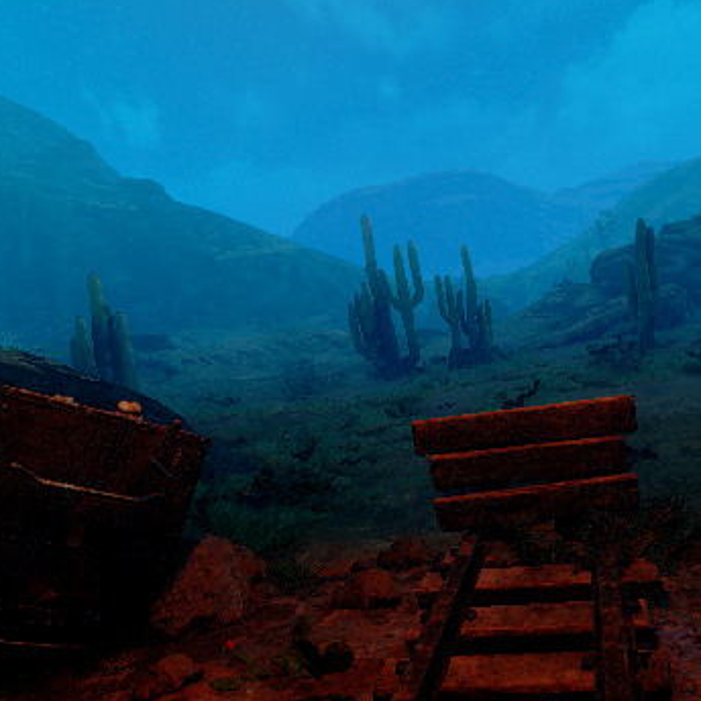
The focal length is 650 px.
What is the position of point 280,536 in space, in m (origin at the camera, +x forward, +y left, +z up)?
(5.42, 0.55, -1.55)

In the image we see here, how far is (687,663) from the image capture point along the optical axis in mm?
2270

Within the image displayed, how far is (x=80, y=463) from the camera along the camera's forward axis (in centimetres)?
345

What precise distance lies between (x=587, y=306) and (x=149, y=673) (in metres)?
29.1

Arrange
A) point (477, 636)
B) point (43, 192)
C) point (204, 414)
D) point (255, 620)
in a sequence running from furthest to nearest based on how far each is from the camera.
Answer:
point (43, 192) > point (204, 414) > point (255, 620) > point (477, 636)

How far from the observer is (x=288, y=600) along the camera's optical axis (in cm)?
385

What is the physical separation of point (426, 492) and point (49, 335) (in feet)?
140

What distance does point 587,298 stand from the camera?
30.1m

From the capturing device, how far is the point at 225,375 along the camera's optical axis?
31.9 m

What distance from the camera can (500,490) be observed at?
345cm

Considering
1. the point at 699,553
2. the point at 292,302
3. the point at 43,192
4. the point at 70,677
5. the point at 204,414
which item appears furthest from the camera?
the point at 43,192

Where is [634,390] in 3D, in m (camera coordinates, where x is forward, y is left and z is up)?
(11.09, -5.12, -0.72)

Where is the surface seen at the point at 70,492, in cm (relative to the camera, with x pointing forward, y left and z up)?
(342, 136, -72)

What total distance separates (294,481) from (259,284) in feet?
157

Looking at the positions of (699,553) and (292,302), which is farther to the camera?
(292,302)

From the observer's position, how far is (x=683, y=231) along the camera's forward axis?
3127 cm

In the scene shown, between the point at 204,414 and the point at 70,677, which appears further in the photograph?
the point at 204,414

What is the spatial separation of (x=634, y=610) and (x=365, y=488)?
526 cm

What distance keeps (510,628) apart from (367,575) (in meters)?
1.12

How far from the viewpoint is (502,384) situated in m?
14.4

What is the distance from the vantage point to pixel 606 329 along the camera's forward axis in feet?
76.1

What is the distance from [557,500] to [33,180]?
6985cm

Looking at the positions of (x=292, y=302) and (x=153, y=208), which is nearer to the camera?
(x=292, y=302)
